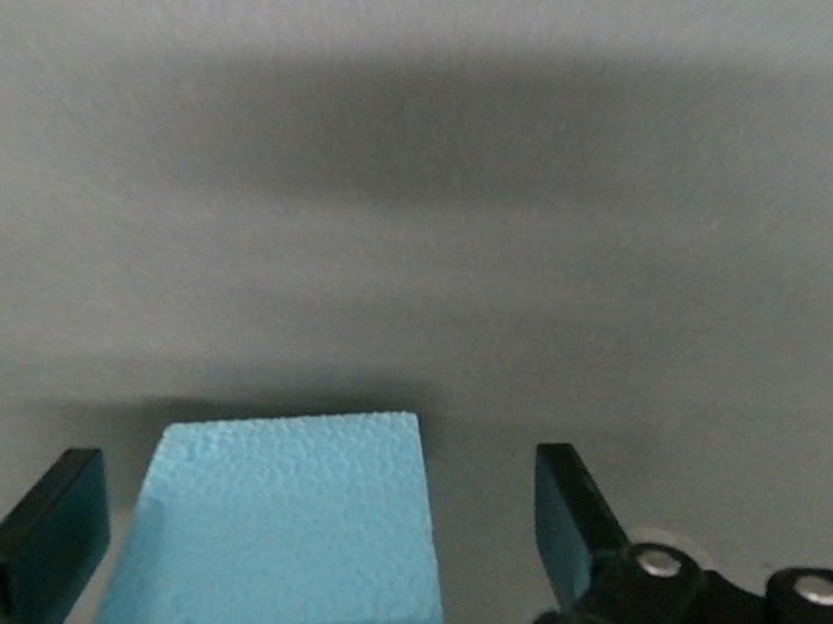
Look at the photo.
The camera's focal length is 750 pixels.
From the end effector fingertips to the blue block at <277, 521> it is 2.8 cm.
